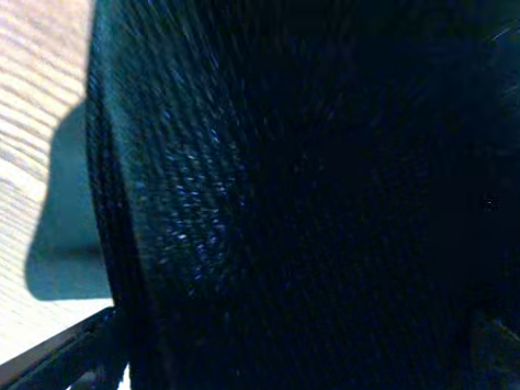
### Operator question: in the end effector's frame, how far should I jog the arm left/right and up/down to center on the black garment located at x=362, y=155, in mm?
Shift 20 millimeters right and 40 millimeters up.

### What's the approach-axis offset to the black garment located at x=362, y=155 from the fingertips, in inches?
Something like 0.9 inches.

